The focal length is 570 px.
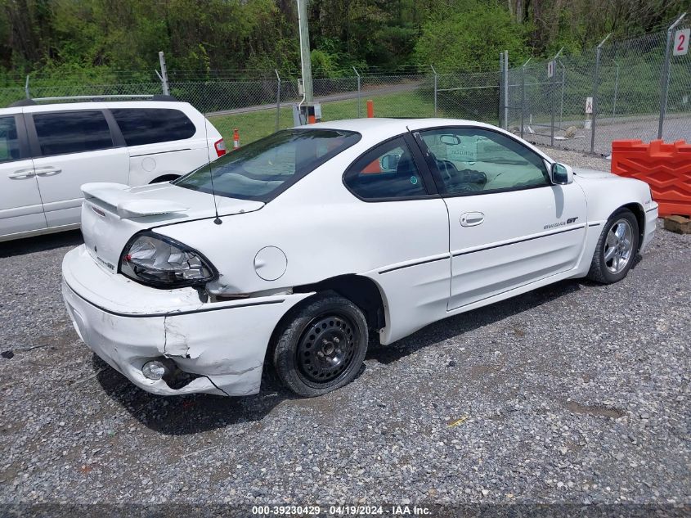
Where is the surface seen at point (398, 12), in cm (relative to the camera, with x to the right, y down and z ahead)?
(403, -1868, 4362)

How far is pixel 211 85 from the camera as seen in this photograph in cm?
1706

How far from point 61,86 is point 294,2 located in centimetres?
2096

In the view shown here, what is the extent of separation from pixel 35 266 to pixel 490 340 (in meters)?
5.08

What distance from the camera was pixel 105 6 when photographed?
2858 cm

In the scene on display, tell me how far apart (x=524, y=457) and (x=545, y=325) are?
171 centimetres

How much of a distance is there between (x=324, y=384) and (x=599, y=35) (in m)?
32.6

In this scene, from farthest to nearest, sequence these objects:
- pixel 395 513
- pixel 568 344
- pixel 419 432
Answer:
pixel 568 344
pixel 419 432
pixel 395 513

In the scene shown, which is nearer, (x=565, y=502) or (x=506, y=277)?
(x=565, y=502)

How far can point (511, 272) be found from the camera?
4.20 meters

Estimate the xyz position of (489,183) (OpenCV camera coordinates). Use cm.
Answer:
(103, -54, 413)

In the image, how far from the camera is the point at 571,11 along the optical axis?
30.5m

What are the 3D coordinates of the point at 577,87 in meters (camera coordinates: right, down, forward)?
(8.04, -5.95, 19.91)

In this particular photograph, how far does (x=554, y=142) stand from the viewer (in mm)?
16688

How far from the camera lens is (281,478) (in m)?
2.76

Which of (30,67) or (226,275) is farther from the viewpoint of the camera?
(30,67)

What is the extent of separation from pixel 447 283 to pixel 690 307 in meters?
2.20

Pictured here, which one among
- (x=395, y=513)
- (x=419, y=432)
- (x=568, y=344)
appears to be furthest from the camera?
(x=568, y=344)

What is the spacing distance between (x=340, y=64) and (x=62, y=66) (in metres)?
16.7

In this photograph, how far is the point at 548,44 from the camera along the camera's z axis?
3095 cm

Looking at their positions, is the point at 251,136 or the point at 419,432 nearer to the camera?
the point at 419,432

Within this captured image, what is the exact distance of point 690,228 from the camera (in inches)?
261

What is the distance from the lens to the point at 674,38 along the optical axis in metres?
10.4
